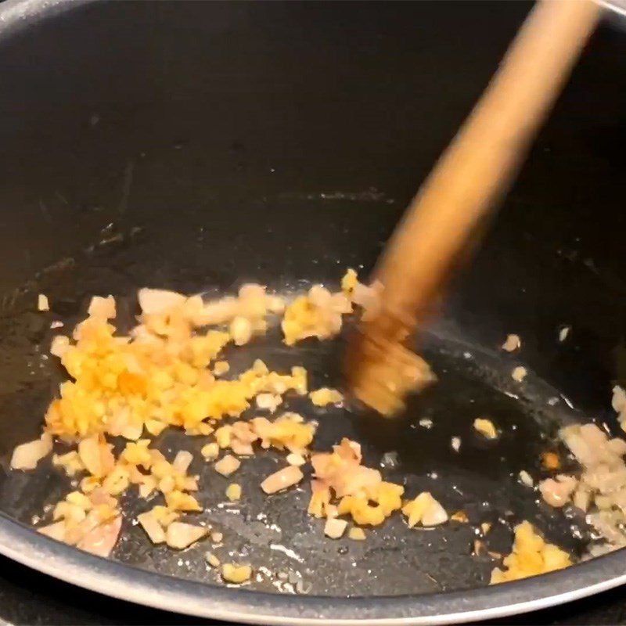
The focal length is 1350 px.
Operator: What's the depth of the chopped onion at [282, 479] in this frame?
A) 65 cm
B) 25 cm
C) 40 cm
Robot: C
